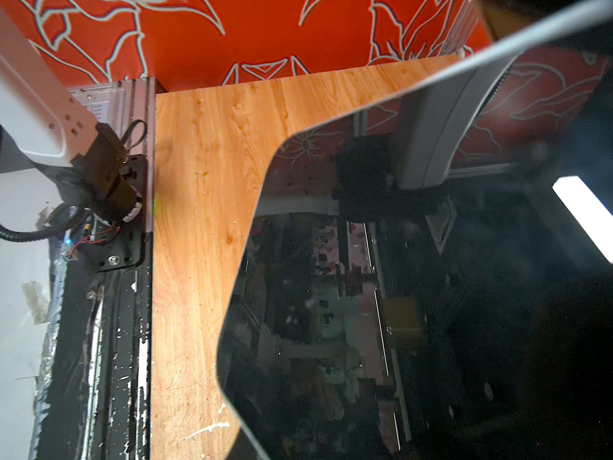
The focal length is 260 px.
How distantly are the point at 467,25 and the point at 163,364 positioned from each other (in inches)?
34.74

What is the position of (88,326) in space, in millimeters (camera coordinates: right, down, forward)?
(-291, 121, 334)

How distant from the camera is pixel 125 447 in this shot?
0.29 meters

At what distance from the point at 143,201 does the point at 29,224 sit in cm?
16.8

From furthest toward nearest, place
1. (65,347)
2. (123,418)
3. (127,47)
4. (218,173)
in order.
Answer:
(127,47), (218,173), (65,347), (123,418)

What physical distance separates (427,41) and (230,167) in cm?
59.1

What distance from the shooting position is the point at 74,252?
0.37 metres

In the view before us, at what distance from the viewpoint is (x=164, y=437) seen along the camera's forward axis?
297mm

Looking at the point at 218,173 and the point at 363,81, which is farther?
the point at 363,81

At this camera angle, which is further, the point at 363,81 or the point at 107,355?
the point at 363,81

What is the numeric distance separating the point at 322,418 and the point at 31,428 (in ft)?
1.40

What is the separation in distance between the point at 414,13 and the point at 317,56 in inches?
9.07

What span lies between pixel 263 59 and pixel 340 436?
67.9 cm

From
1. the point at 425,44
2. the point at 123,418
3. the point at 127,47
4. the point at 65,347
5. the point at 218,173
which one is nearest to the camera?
the point at 123,418

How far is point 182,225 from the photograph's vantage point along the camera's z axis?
1.341 ft

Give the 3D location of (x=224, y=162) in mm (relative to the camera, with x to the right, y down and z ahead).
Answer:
(-152, -115, 466)

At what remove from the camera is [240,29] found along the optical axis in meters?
0.53

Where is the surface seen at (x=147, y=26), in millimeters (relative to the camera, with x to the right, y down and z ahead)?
(-305, -366, 476)

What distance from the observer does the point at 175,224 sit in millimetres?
409

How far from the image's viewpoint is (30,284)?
0.35m

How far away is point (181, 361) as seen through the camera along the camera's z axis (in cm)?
33.1

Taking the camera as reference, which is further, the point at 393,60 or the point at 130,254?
the point at 393,60

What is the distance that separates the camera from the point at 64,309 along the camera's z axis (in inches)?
13.45
